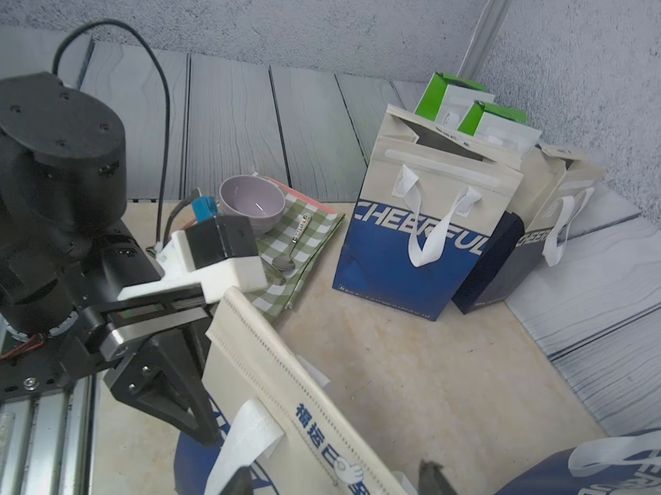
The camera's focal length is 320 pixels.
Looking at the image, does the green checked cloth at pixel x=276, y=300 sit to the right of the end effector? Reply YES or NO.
NO

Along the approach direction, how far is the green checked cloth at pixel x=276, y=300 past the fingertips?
36.5 centimetres

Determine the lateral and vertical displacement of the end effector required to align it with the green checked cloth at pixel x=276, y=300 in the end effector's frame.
left: 9.9 centimetres, then down: 14.7 centimetres

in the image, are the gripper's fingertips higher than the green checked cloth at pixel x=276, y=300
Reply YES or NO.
NO

